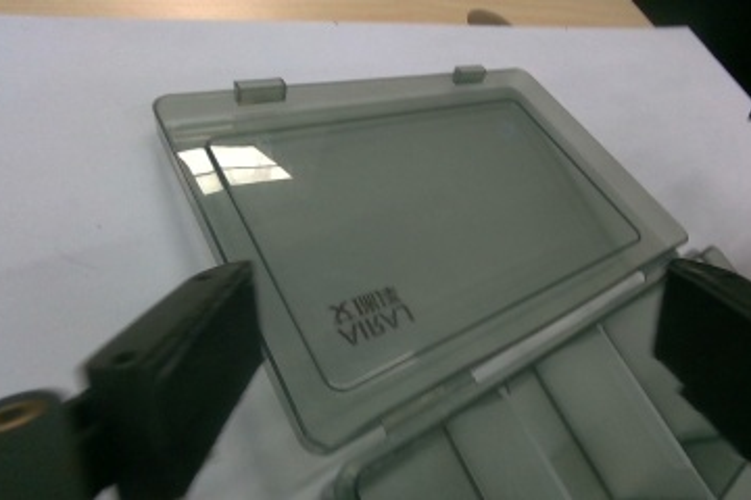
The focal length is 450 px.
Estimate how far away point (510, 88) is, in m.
0.271
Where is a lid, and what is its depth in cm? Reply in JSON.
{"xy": [432, 213], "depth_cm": 20.1}
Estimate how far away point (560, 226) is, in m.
0.230
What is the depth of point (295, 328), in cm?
15.1
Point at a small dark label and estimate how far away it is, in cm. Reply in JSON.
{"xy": [374, 313], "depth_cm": 16.6}
